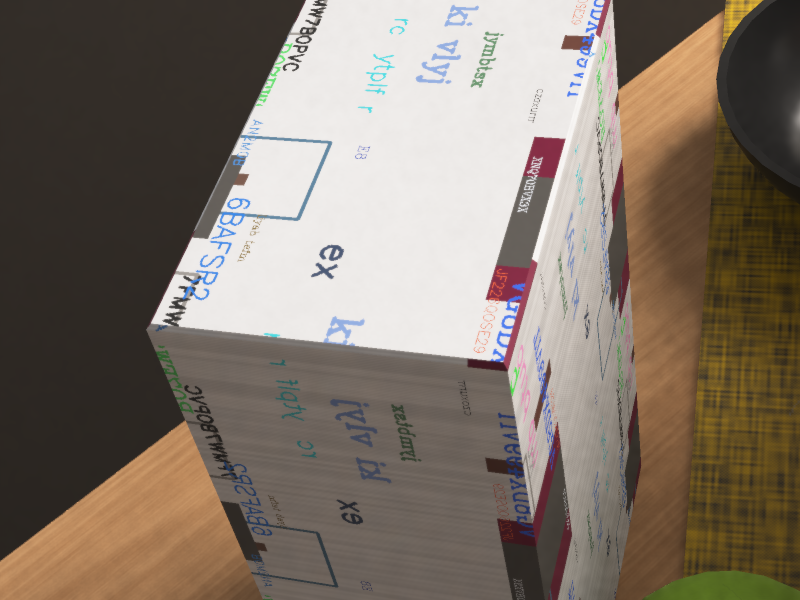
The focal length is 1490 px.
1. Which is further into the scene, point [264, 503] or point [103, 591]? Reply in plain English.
Between point [264, 503] and point [103, 591], the object deeper in the scene is point [103, 591].
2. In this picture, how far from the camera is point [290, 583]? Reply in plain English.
The camera sees point [290, 583] at a depth of 30.6 centimeters.
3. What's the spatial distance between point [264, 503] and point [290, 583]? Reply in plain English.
The real-world distance between point [264, 503] and point [290, 583] is approximately 3.0 centimeters.
